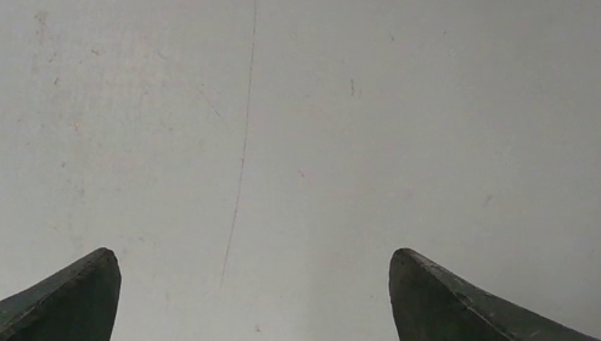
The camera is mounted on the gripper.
Operator: Quick one: the spot at pixel [466, 224] or the spot at pixel [71, 110], which is farther out from the camera?
Robot: The spot at pixel [71, 110].
Operator: Give an estimate of the distance between the spot at pixel [71, 110] and the spot at pixel [372, 49]. A rough figure will do.
Robot: 22 cm.
Operator: The spot at pixel [54, 119] — depth? A rough figure will do.
Robot: 37 cm.
Operator: i need the depth for the spot at pixel [372, 49]
A rough figure will do.
Robot: 34 cm.
Operator: depth of the spot at pixel [177, 151]
A rough figure will do.
Robot: 35 cm.
Operator: Tell me how far into the scene the spot at pixel [172, 241] sits, measured from the camera. A rough figure will do.
Robot: 35 cm.
Operator: Depth of the spot at pixel [252, 203] from the viewer? A rough figure will do.
Robot: 34 cm.
Operator: distance the spot at pixel [172, 241] and the spot at pixel [466, 224]
A rough figure will do.
Robot: 19 cm.
